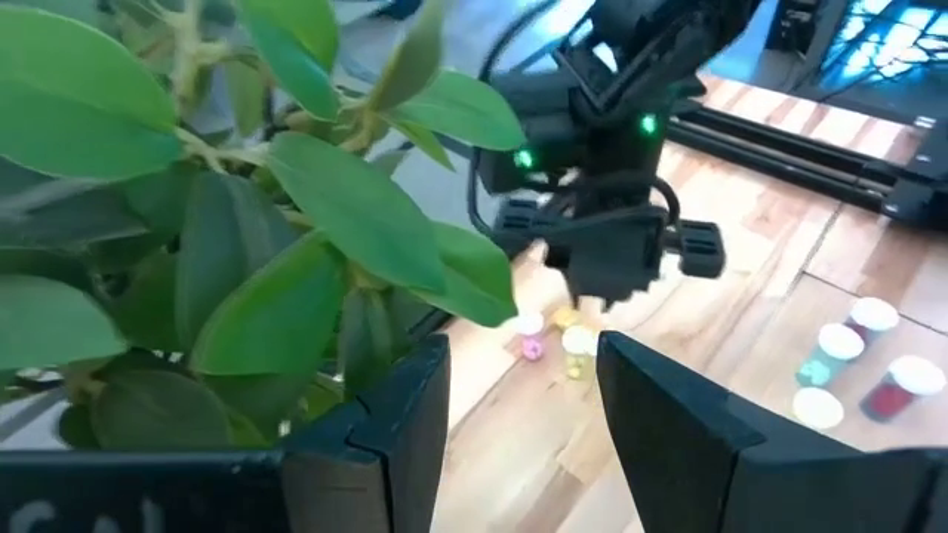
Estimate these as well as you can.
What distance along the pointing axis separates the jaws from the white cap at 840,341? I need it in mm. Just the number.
224
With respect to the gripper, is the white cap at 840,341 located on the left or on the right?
right
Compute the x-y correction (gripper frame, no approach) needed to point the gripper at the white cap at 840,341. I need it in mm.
263 right, then 117 down
